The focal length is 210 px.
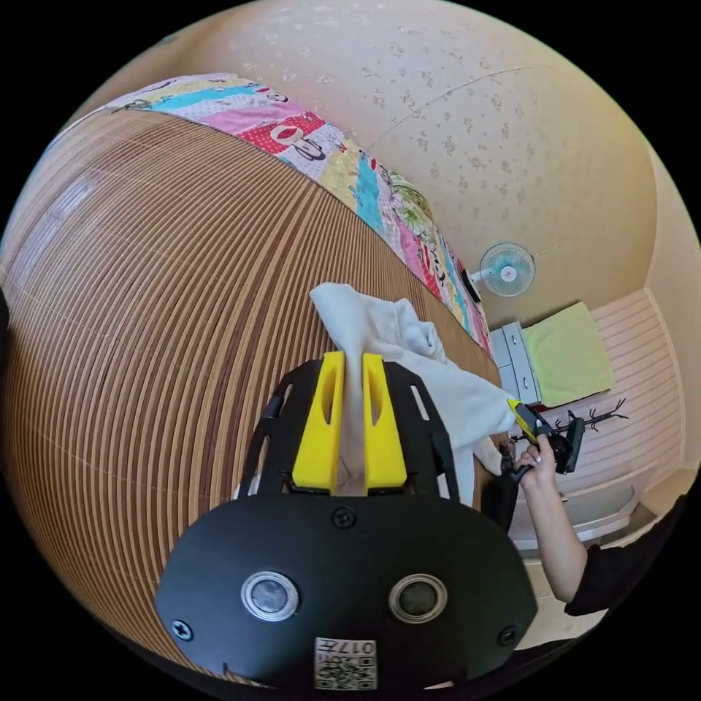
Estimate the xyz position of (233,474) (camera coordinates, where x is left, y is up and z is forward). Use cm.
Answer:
(10.3, -10.0, 14.2)

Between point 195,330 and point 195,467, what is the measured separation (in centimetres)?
11.8

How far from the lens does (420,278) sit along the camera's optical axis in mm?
629

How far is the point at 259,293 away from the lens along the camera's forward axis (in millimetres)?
209

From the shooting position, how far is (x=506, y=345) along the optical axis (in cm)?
192.6

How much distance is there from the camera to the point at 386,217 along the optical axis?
62.9cm

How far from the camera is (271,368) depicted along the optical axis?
0.197 metres

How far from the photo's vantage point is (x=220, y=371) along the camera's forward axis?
6.34 inches

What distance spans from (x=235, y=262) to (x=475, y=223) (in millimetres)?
1582

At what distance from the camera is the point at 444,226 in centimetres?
118.0

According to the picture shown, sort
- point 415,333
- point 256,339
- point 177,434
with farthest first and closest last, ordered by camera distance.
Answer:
1. point 415,333
2. point 256,339
3. point 177,434

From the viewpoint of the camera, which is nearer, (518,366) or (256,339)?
(256,339)

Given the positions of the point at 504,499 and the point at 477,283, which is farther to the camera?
the point at 477,283

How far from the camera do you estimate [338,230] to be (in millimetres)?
360

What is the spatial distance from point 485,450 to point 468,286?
1114 millimetres

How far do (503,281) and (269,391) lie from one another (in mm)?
1549

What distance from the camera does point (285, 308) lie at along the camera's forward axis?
22.9cm

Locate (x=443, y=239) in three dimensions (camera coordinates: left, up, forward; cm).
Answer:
(-63.7, 82.7, 122.4)

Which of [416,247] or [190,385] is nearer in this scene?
[190,385]

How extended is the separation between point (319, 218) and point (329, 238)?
0.158 ft

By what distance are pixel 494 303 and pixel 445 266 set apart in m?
1.244

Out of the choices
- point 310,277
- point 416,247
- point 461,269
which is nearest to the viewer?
point 310,277

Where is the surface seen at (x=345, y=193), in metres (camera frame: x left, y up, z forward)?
(0.019, 0.435, 0.444)
